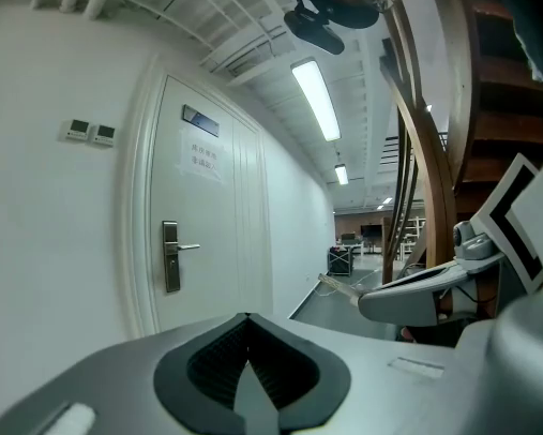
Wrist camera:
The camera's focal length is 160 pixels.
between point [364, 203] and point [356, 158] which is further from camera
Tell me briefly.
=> point [364, 203]
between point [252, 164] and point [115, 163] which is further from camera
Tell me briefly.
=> point [252, 164]
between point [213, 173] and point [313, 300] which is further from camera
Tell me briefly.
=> point [313, 300]
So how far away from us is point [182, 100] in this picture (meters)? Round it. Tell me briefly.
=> Around 0.7 meters.
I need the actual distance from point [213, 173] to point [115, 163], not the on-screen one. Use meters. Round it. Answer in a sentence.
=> It comes to 0.5 meters.
